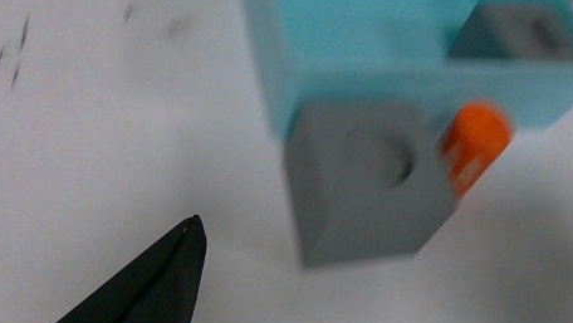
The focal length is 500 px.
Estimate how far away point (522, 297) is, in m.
0.394
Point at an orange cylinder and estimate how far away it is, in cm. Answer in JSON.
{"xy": [478, 135], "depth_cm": 36.7}
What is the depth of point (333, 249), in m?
0.342
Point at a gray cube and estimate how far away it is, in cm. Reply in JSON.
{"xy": [372, 196], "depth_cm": 31.6}
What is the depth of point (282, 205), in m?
0.386
